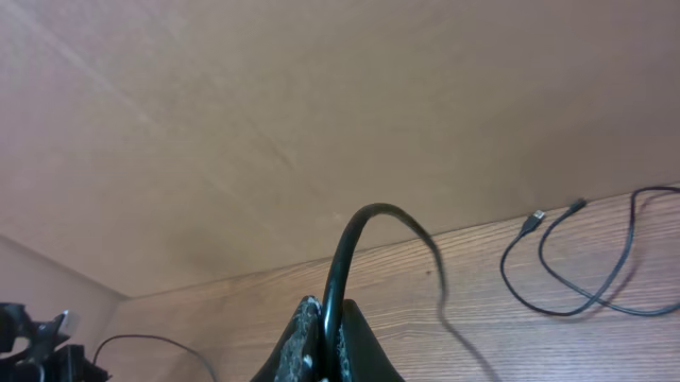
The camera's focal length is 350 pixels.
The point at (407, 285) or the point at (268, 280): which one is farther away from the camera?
point at (268, 280)
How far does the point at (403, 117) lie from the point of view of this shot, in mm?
442
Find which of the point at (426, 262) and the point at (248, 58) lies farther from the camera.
point at (426, 262)
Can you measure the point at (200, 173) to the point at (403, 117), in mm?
344
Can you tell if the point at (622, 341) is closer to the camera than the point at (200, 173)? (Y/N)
Y
